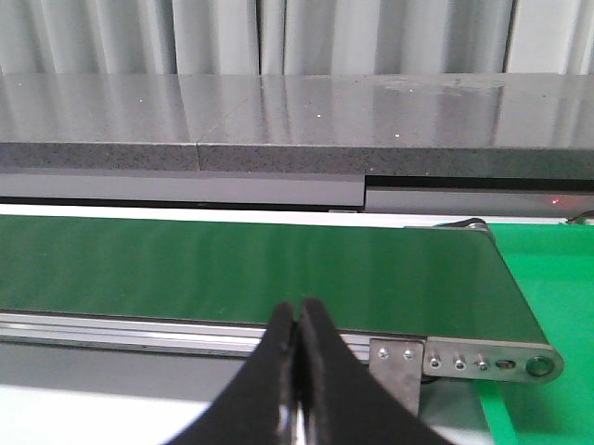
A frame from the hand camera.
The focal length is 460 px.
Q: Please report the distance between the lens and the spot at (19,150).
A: Depth: 631 mm.
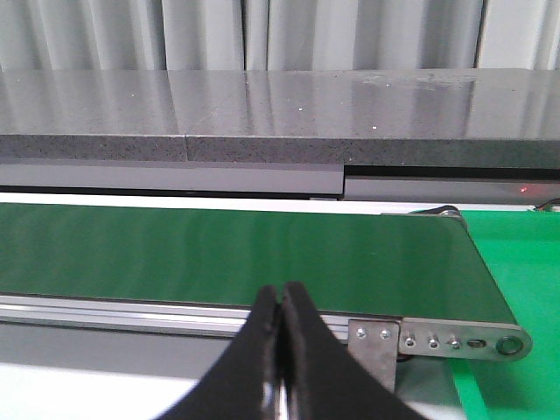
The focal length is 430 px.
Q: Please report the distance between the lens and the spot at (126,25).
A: Depth: 1241 mm.
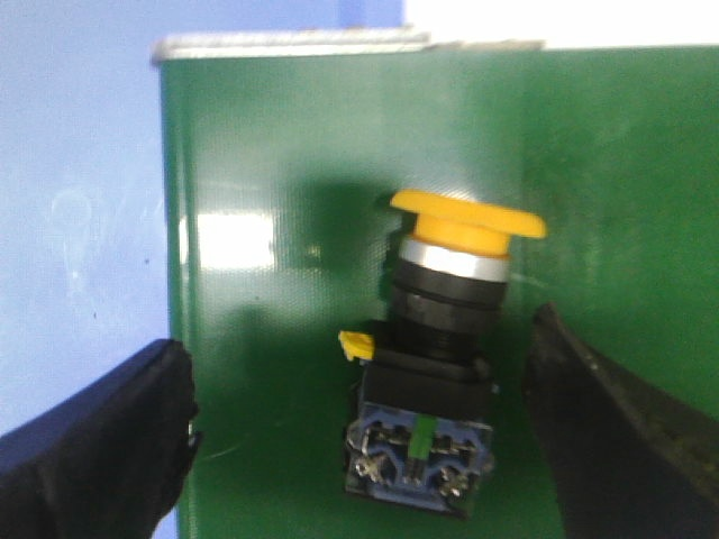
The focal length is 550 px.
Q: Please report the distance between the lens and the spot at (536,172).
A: Depth: 163 mm.
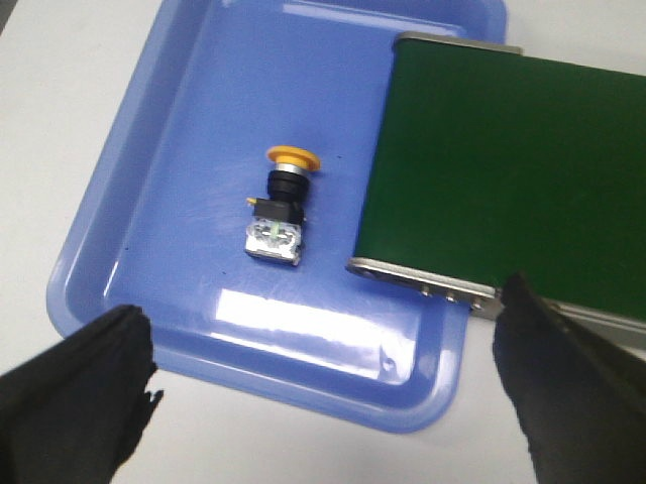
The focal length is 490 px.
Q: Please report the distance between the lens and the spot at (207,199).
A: Depth: 371 mm.
